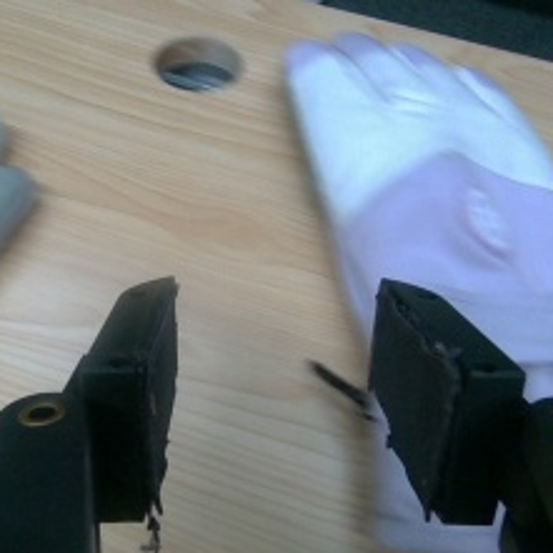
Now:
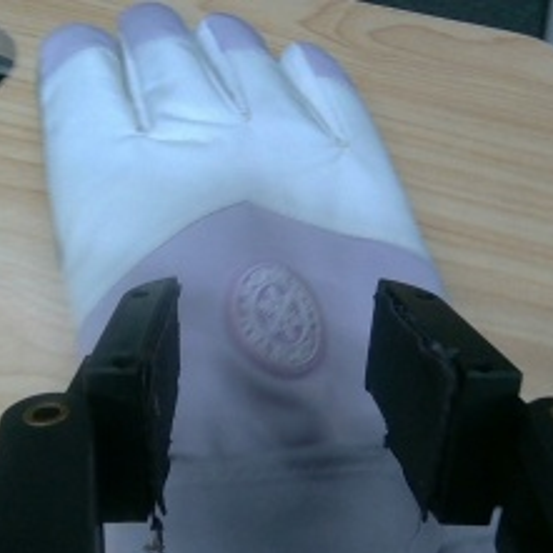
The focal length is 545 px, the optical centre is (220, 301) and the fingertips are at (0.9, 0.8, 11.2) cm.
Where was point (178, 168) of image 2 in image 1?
[410, 128]
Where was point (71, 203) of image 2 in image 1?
[329, 148]
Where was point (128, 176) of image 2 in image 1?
[375, 131]
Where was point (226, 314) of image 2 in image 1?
[457, 211]
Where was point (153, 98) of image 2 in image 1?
[384, 86]
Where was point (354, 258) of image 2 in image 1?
[529, 199]
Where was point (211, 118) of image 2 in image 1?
[427, 100]
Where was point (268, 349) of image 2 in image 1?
[486, 235]
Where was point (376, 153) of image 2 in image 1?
[531, 133]
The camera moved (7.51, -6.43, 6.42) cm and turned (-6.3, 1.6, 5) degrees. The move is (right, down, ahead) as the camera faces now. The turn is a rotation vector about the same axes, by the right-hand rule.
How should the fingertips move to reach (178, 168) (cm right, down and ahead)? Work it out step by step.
In image 1: (410, 128)
Lens distortion: small
Without the rotation = (410, 128) rotated by (6.3, -1.6, -5) degrees = (382, 45)
Disparity in x = 382 − 178 = 204 px
Pixels from centre = 382 − 220 = 162 px
Depth = (focal length × move right − pixels from centre × move ahead) / disparity = (545 × 7.51 − 162 × 6.42) / 204 = (4092.95 − 1040.04) / 204 = 3052.91 / 204 = 15.0 cm
Right of the camera = (x − centre x) × depth / focal length = (178 − 220) × 15.0 / 545 = -1.2 cm
Down from the camera = (y − centre y) × depth / focal length = (168 − 301) × 15.0 / 545 = -3.7 cm
Offset = (right, down, depth) − fingertips = (-1.2, -3.7, 15.0) − (0.9, 0.8, 11.2) = (-2.1, -4.5, 3.8) cm
Between the fingers? no
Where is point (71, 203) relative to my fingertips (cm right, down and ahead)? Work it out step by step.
In image 1: (329, 148)
Lens distortion: small
Without the rotation = (329, 148) rotated by (6.3, -1.6, -5) degrees = (300, 73)
Disparity in x = 300 − 71 = 229 px
Pixels from centre = 300 − 220 = 80 px
Depth = (focal length × move right − pixels from centre × move ahead) / disparity = (545 × 7.51 − 80 × 6.42) / 229 = (4092.95 − 513.6) / 229 = 3579.35 / 229 = 15.6 cm
Right of the camera = (x − centre x) × depth / focal length = (71 − 220) × 15.6 / 545 = -4.3 cm
Down from the camera = (y − centre y) × depth / focal length = (203 − 301) × 15.6 / 545 = -2.8 cm
Offset = (right, down, depth) − fingertips = (-4.3, -2.8, 15.6) − (0.9, 0.8, 11.2) = (-5.2, -3.6, 4.4) cm
Between the fingers? no
